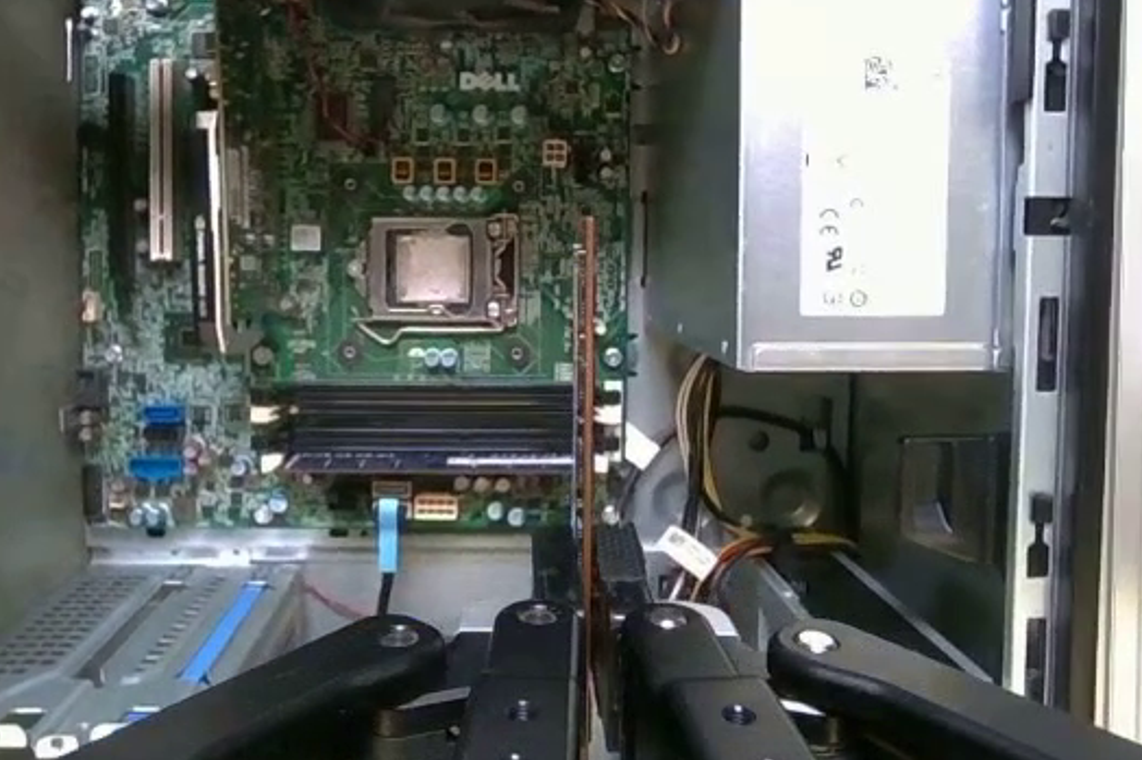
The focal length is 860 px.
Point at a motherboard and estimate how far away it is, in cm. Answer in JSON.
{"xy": [334, 214], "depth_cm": 38.4}
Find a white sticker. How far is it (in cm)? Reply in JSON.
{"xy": [872, 231], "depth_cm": 24.7}
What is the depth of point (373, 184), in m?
0.384
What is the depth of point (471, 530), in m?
0.404
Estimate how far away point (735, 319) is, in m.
0.248
